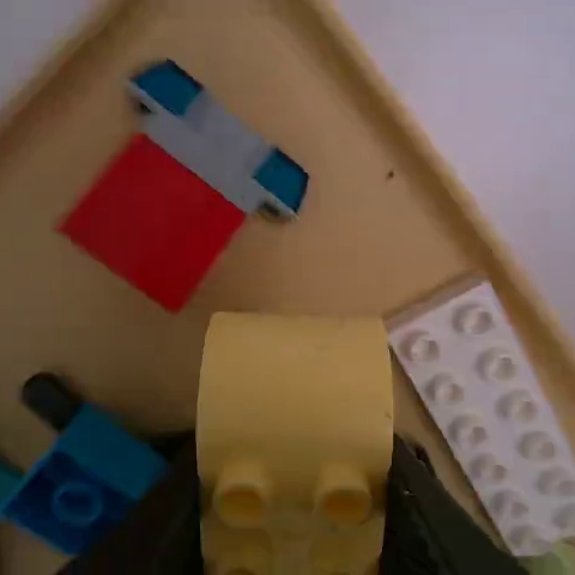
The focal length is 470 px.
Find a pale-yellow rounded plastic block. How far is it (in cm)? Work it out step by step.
Pixel: (296, 407)
Endpoints: (198, 443), (392, 443)
Size in pixels = 392 - 198 = 194 px
Real size ≈ 3.2 cm
Distance = focal length * real size / size in pixels = 470 * 3.2 / 194 = 7.8 cm
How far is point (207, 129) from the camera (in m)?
0.103
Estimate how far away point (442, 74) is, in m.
0.117
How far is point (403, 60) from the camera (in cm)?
11.6
